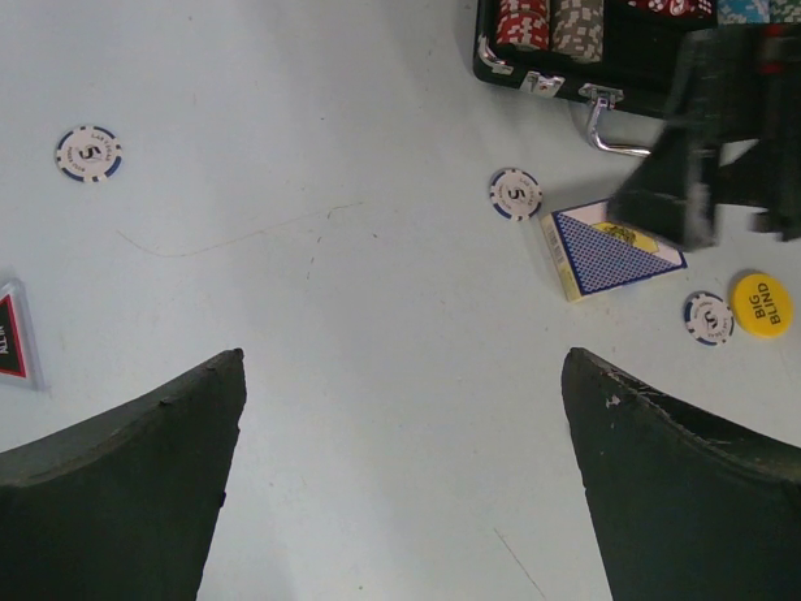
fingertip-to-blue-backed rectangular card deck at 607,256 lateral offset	Right 145 mm
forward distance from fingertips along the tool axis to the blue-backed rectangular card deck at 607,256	192 mm
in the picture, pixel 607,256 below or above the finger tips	Above
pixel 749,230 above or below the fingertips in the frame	Above
